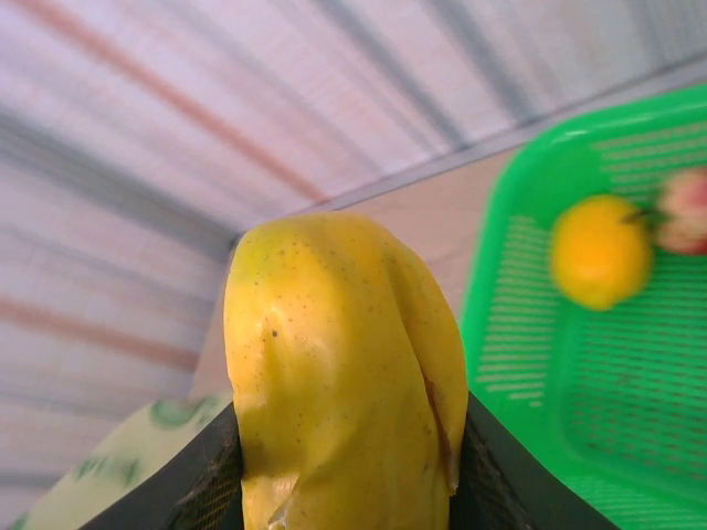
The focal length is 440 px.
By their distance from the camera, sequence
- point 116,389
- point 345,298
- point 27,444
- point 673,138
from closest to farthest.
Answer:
1. point 345,298
2. point 673,138
3. point 27,444
4. point 116,389

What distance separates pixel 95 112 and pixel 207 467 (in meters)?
0.700

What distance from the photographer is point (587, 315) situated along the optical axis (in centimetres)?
33.9

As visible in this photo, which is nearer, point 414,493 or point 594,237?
point 414,493

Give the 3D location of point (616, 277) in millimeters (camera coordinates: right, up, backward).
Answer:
(181, -10, -294)

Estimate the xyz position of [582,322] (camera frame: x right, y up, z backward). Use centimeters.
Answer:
(18.2, -4.8, -33.9)

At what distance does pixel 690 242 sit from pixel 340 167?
0.443 meters

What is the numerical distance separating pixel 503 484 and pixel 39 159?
863 mm

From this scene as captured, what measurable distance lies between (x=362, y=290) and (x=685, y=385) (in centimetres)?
30.7

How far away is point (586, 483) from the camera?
0.921ft

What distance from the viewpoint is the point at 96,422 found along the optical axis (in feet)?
2.350

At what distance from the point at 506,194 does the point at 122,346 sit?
70.7 cm

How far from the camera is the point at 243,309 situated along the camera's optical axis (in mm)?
77

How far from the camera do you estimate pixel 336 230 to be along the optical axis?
0.254 feet

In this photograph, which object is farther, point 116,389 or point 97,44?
point 116,389

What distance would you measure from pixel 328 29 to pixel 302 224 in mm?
418

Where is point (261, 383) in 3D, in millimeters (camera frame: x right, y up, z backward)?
(-15, -21, -74)

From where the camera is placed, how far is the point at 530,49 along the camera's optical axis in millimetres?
407

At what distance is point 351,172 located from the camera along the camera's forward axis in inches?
25.22

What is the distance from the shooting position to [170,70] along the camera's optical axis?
1.707ft

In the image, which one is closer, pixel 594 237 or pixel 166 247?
pixel 594 237

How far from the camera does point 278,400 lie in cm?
7.3

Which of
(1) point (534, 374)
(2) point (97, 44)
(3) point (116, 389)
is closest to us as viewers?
(1) point (534, 374)
